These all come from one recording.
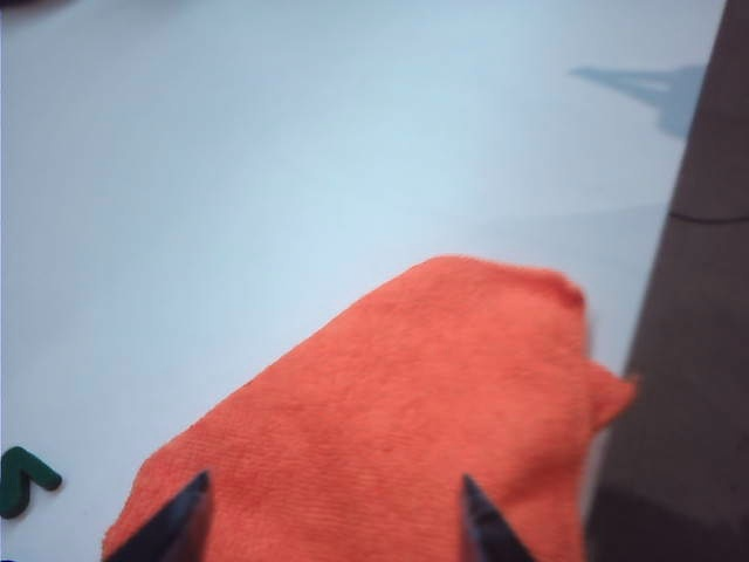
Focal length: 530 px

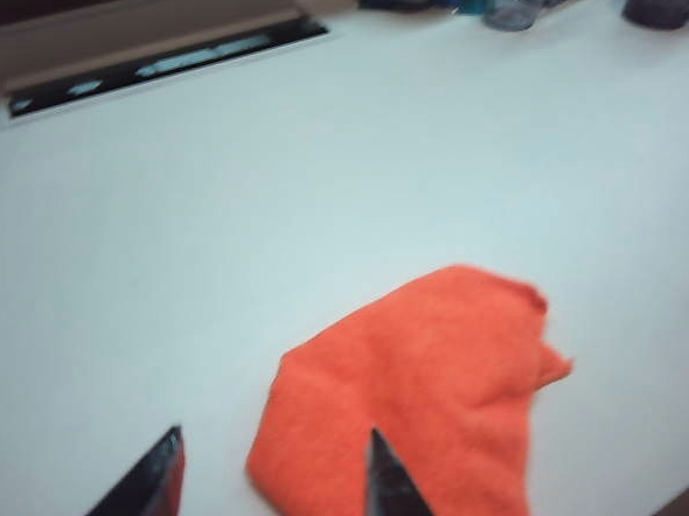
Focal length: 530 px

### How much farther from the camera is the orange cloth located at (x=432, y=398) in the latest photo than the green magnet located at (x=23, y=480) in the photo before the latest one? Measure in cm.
10.0 cm

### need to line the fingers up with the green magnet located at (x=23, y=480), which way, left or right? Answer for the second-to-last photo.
left

